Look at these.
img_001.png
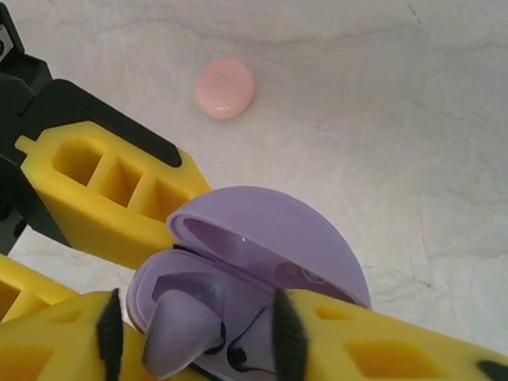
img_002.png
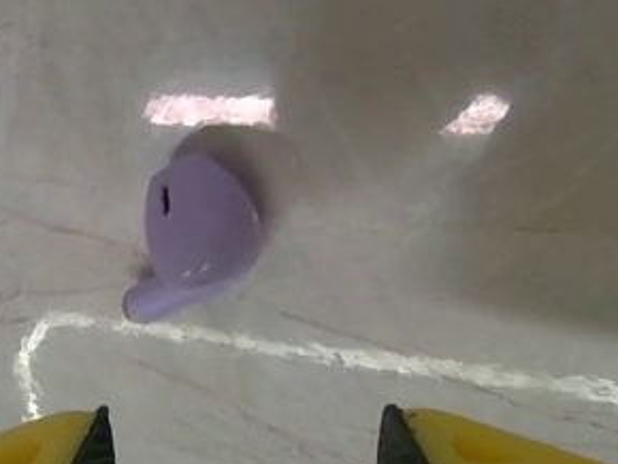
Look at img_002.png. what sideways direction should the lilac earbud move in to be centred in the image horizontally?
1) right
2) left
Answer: 1
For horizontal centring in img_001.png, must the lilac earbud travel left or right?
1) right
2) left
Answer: 1
